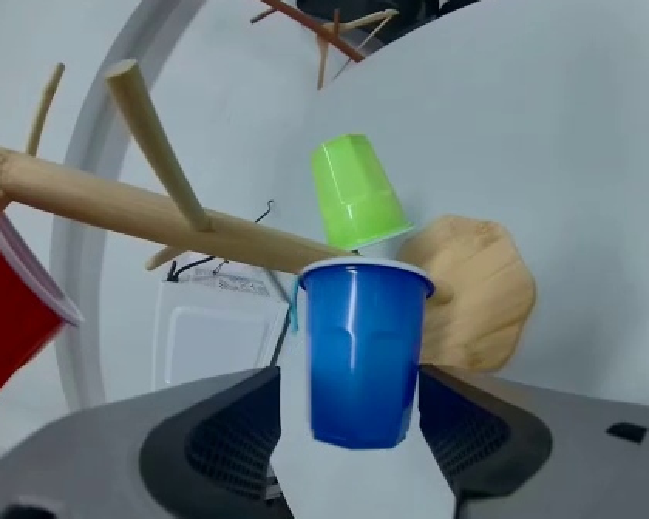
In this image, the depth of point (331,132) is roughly 54.9 centimetres.
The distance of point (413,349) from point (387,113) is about 40.9 centimetres.
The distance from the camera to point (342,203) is 14.2 centimetres.
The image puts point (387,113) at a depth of 35.9 centimetres.
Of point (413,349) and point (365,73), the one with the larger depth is point (365,73).
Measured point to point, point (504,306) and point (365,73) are 60.2 centimetres apart.
